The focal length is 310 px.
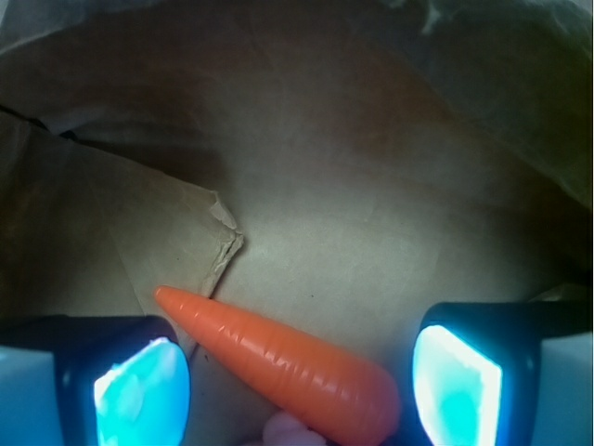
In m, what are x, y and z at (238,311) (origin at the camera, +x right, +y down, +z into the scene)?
(-0.016, 0.030, 0.111)

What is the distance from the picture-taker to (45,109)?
10.8 centimetres

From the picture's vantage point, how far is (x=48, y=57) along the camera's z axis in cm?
8.4

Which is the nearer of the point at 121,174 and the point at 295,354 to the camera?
the point at 295,354

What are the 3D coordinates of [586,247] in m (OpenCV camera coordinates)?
(0.118, 0.008, 0.107)

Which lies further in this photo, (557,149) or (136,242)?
(136,242)

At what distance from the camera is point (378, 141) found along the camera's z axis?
0.362 feet

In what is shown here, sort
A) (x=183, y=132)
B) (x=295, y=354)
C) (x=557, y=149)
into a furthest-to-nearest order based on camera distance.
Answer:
(x=183, y=132)
(x=295, y=354)
(x=557, y=149)

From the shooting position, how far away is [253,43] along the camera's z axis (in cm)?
8.7

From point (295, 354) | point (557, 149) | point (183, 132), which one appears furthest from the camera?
point (183, 132)

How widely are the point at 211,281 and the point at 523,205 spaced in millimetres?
124

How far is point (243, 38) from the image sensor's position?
8.6 cm

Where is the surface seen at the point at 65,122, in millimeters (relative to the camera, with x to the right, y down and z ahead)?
(-90, -44, 120)

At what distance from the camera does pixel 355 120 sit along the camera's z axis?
0.106 metres

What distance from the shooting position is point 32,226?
134mm

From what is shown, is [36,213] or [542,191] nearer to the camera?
[542,191]

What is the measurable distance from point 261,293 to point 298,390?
40mm

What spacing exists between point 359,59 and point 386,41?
1.1cm

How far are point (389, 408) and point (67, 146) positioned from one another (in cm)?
17.1

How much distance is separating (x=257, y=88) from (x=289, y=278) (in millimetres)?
72

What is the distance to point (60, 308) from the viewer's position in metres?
0.129

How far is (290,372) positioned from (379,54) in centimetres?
9.8

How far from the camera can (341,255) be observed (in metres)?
0.125
